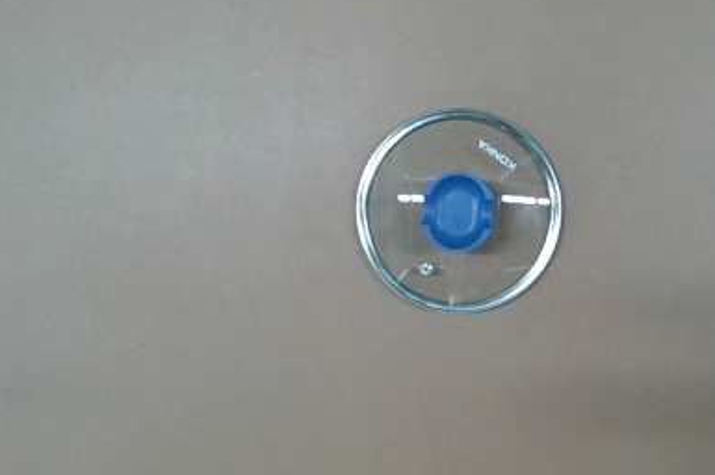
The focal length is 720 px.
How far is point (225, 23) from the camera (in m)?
0.61
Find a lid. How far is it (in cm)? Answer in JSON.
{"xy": [461, 195], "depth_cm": 55.7}
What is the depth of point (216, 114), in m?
0.62
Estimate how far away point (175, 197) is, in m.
0.62
